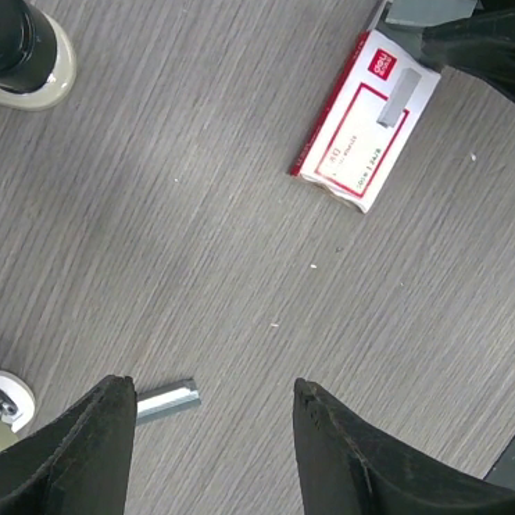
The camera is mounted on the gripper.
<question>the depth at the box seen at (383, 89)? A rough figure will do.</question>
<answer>approx. 0.23 metres</answer>
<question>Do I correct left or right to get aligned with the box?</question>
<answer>right</answer>
